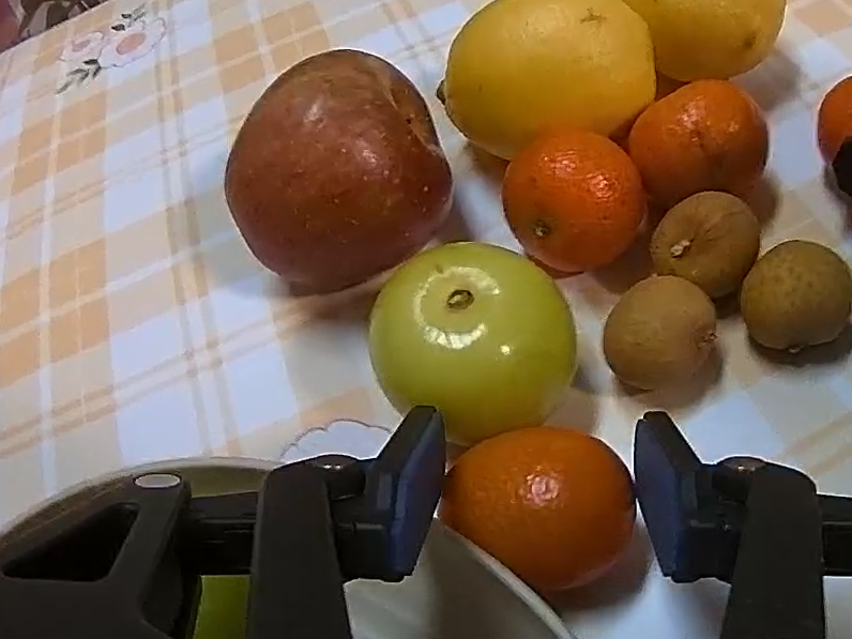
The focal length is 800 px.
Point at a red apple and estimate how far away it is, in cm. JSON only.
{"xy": [337, 167], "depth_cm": 19.5}
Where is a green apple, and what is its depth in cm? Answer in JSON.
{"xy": [471, 344], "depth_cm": 16.8}
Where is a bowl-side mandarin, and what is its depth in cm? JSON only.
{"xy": [537, 510], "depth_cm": 14.1}
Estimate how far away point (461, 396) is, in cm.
16.6
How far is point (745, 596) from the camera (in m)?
0.071
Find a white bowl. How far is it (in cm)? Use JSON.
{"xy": [493, 596], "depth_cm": 13.8}
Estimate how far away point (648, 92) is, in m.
0.225
